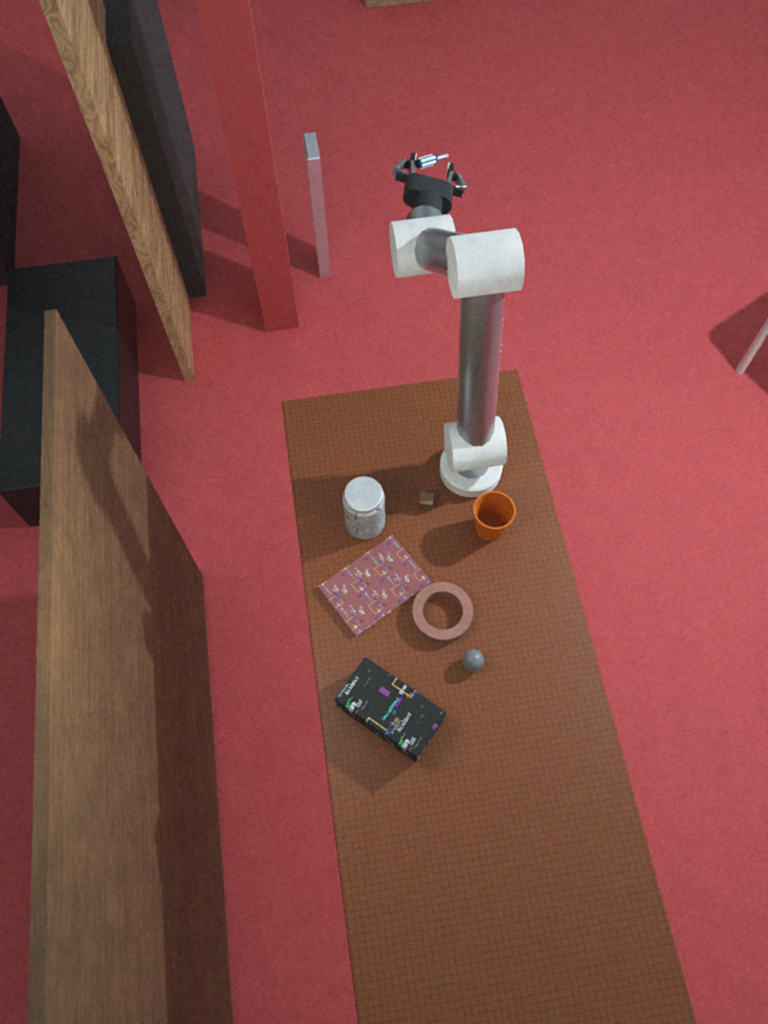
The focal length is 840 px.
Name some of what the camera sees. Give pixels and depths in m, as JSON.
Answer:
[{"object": "cup", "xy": [493, 514], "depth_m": 1.680}, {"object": "jar", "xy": [364, 507], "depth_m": 1.555}]

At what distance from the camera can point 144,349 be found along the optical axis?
299.7cm

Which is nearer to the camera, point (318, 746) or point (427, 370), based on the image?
point (318, 746)

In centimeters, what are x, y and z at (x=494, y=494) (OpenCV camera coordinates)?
(21.3, -3.4, 162.5)

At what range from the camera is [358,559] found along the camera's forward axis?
1.639 metres

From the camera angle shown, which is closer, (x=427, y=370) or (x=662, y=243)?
(x=427, y=370)

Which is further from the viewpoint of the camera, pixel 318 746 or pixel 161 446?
pixel 161 446

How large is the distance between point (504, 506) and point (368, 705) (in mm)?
469

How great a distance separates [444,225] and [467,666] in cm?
77.7

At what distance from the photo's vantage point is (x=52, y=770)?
45.06 inches

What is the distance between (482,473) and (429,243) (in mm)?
479

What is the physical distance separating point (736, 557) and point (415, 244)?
170.0cm

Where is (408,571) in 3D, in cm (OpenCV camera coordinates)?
(4.7, 11.5, 162.7)

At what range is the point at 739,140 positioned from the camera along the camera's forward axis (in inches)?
135.00

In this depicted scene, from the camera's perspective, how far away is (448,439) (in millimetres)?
1619

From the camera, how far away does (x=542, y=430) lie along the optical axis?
2839 mm

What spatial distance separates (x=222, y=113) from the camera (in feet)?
7.230

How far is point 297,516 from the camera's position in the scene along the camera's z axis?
1.692 metres
